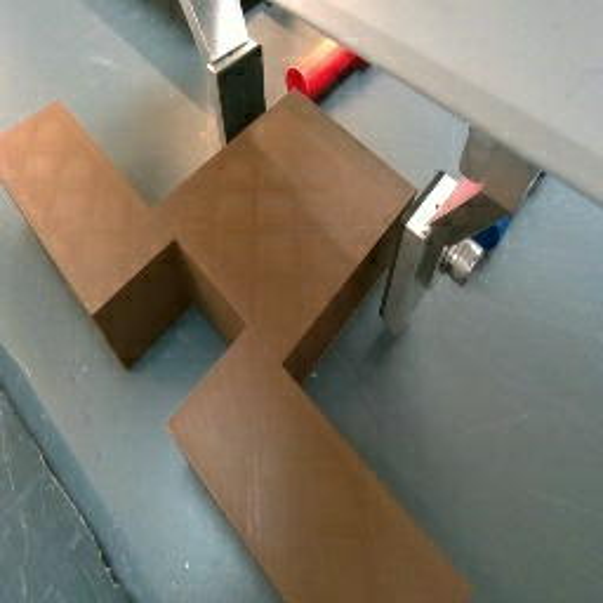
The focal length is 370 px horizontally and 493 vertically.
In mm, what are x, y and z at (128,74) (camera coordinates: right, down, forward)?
(-89, -91, 195)

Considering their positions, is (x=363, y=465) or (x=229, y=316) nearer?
(x=363, y=465)

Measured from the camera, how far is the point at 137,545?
10.9cm

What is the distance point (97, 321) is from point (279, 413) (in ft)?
0.19

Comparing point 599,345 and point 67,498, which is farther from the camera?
point 599,345

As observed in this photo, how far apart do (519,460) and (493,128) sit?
0.319 ft

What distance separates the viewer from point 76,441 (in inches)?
4.72

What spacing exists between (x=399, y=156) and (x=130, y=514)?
0.16 metres

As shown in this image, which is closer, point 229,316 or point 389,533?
point 389,533

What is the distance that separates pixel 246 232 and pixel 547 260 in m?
0.13

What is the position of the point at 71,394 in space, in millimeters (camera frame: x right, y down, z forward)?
(-77, 24, 126)

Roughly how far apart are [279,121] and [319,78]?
5.3cm

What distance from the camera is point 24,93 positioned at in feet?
0.61

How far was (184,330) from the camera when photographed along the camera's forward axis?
0.14 meters

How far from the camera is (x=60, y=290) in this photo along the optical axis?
0.14 m

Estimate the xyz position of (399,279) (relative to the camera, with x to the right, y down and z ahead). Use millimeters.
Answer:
(36, -6, 125)

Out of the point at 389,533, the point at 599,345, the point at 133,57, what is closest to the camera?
the point at 389,533

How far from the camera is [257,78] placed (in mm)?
160

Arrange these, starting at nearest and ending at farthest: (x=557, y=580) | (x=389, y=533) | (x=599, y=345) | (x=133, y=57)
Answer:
(x=389, y=533) < (x=557, y=580) < (x=599, y=345) < (x=133, y=57)

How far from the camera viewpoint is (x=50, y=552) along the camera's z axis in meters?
0.10

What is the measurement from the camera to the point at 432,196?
0.363ft

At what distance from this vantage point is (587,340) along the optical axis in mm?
143

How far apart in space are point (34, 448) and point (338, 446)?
0.296 ft
